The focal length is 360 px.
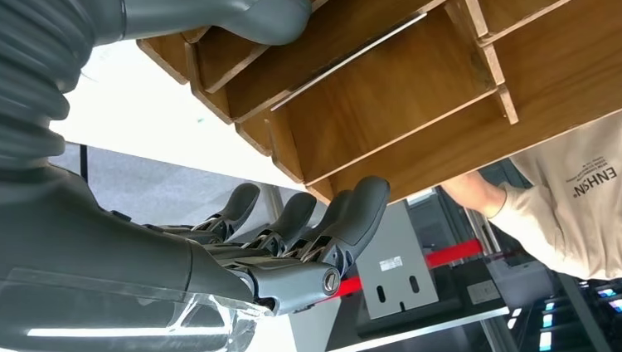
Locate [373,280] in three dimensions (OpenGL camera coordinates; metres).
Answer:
(0.181, -0.302, -1.040)

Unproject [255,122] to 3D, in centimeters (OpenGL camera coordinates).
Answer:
(-2.5, 2.4, -16.1)

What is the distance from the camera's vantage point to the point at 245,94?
14.3 centimetres

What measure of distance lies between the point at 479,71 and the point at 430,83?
2.0 cm

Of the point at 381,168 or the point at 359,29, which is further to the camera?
the point at 381,168

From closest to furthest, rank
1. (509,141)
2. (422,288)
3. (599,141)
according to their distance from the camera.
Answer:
(509,141) → (599,141) → (422,288)

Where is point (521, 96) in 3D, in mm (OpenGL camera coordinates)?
(94, 35, -161)

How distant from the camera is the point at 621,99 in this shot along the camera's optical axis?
14.2cm

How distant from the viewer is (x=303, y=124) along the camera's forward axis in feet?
0.613

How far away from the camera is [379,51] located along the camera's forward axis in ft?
0.561

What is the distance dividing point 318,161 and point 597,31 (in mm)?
131

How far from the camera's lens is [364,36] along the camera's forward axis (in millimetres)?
121

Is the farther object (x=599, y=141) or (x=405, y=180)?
(x=599, y=141)

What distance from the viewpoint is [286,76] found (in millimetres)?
134

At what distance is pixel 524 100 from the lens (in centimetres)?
16.0

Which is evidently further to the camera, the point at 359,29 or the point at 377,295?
the point at 377,295

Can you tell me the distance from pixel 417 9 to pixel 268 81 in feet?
0.191

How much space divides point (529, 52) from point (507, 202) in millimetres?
636

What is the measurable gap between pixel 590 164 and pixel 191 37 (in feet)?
2.865

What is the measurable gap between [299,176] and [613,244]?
0.815m

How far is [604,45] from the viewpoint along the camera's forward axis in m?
0.149

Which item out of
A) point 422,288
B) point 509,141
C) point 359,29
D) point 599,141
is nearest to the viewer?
point 359,29

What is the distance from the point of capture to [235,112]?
0.143 m
